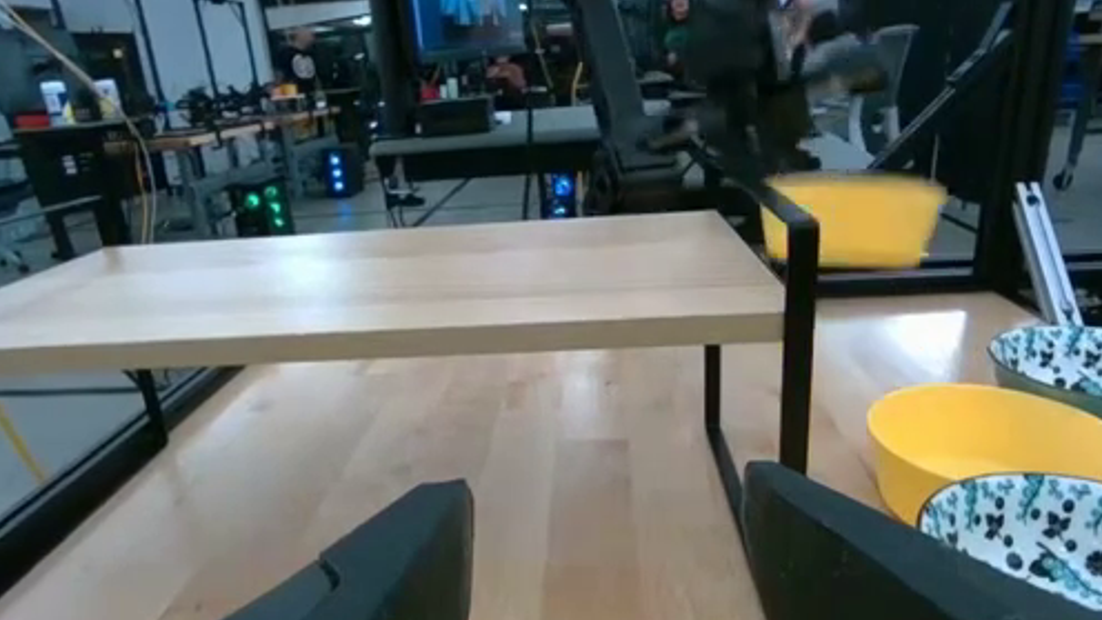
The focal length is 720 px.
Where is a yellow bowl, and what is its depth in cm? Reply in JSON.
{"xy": [956, 432], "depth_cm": 42.6}
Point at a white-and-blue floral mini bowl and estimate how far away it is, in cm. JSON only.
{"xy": [1085, 536], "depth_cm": 31.5}
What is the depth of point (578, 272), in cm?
34.2
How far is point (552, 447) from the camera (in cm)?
50.1
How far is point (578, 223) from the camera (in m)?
0.442
